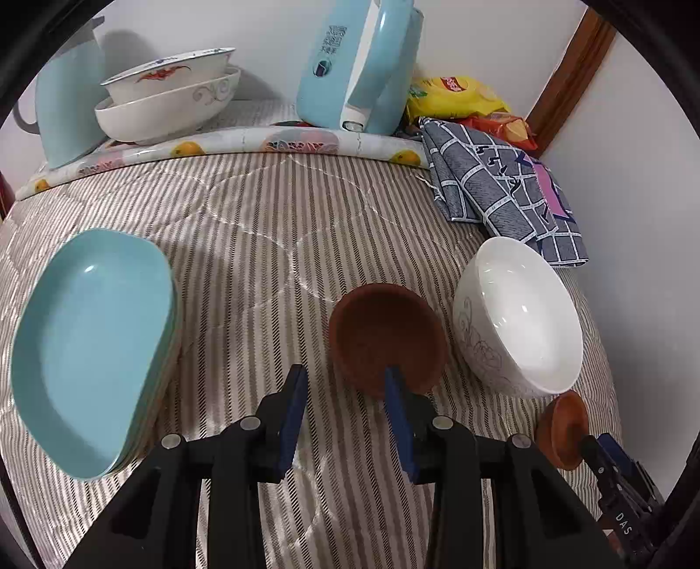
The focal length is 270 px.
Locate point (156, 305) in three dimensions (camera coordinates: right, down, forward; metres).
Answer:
(-0.090, 0.000, 0.106)

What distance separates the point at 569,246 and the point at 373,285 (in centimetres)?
33.6

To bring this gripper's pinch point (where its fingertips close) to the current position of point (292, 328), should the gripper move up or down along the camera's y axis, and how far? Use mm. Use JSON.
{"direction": "up", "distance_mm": 20}

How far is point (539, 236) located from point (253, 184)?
12.93 inches

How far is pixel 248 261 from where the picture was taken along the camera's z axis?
0.182 metres

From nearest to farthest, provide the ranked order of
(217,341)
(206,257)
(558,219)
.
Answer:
1. (217,341)
2. (206,257)
3. (558,219)

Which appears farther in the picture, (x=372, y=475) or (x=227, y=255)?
(x=227, y=255)

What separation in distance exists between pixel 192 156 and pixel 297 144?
0.116m

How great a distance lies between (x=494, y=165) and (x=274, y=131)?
0.257m

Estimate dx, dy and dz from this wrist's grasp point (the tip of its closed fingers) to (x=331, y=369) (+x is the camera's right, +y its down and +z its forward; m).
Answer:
(-0.009, 0.005, 0.032)

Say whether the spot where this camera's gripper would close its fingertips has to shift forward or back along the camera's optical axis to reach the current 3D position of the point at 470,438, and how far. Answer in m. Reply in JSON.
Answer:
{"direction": "back", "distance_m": 0.063}

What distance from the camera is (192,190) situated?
7.99 inches

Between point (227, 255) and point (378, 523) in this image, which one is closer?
point (378, 523)

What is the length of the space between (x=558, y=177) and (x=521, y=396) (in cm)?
54.8

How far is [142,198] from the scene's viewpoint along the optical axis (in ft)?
0.612

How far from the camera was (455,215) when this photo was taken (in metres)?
0.251

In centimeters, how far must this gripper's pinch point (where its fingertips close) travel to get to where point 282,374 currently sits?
4.4

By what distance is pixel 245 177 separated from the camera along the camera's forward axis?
0.732 ft

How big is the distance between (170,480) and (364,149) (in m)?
0.310

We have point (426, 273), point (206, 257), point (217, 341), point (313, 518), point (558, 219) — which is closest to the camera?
point (313, 518)

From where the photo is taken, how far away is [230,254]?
0.182 metres

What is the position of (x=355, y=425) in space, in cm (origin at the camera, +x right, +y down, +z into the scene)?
(0.6, 7.1, 14.8)

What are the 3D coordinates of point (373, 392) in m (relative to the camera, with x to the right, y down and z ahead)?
(0.014, 0.045, 0.132)

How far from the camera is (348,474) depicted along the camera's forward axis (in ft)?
0.436

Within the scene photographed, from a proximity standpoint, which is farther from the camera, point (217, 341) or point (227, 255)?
point (227, 255)

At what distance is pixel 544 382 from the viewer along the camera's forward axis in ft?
0.476

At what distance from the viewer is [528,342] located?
0.186 metres
